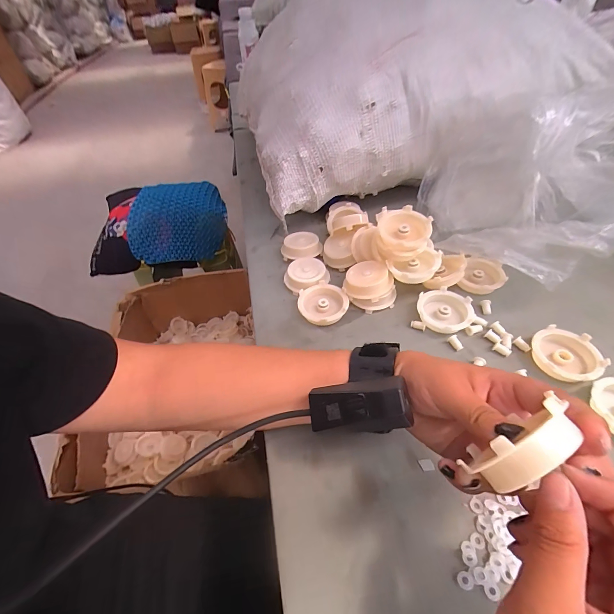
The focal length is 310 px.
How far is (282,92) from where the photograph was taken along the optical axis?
41.0 centimetres

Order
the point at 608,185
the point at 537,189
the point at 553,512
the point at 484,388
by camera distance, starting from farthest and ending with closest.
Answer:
the point at 537,189 > the point at 608,185 > the point at 484,388 > the point at 553,512

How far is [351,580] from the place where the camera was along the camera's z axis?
205 mm

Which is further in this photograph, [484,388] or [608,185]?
[608,185]

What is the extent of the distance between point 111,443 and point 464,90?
96.8 centimetres

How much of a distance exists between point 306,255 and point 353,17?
0.288m

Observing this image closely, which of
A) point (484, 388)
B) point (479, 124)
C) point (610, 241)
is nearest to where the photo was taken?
point (484, 388)

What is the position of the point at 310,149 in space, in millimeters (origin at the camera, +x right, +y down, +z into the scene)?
(5, -210, 409)

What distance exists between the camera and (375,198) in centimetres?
54.1

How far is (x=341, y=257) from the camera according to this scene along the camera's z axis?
1.333ft

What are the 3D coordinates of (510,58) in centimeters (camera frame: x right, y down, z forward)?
(26.9, -32.8, 40.4)

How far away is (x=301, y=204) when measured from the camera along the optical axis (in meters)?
0.441

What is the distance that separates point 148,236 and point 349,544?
0.955 meters

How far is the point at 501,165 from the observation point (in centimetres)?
36.8

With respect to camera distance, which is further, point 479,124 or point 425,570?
point 479,124

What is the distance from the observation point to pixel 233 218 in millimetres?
1771

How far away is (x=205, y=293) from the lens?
947 millimetres

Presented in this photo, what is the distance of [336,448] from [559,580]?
0.158 m

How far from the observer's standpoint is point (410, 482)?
24.1cm

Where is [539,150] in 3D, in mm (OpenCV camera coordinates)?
(255, -172, 336)

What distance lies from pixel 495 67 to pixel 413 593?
1.859 ft

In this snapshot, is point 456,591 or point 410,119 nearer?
point 456,591

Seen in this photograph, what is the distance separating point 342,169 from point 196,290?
662mm
